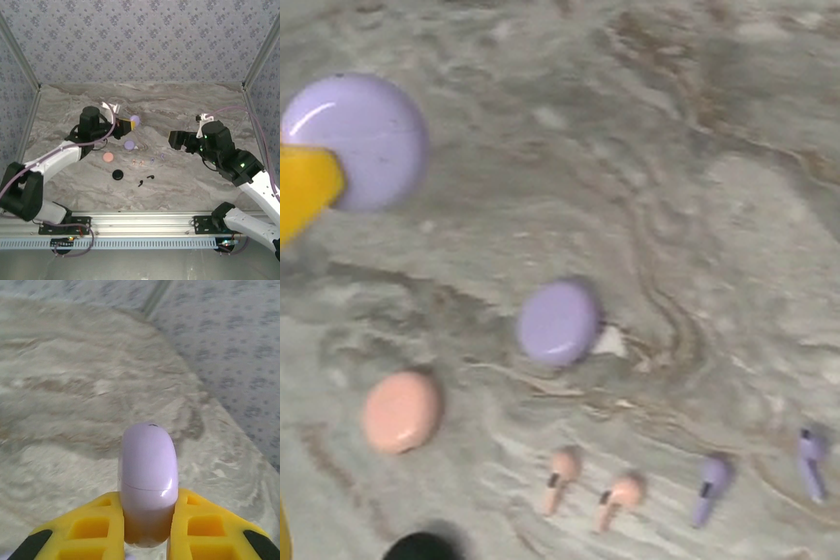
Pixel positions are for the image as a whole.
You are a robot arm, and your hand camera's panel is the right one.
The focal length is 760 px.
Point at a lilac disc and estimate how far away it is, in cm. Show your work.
Pixel: (557, 322)
Edges: (545, 365), (574, 280)
Size in the image = √((574 - 545)² + (365 - 280)²) = 90 px
Actual size ≈ 5.0 cm
Distance = focal length · actual size / size in the image = 760 · 5.0 / 90 = 42.2 cm
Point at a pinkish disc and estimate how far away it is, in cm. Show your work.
Pixel: (400, 412)
Edges: (402, 370), (402, 452)
Size in the image = 452 - 370 = 82 px
Actual size ≈ 4.7 cm
Distance = focal length · actual size / size in the image = 760 · 4.7 / 82 = 43.6 cm
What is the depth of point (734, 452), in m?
0.37
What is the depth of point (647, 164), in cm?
47.5
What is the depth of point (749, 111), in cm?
46.2
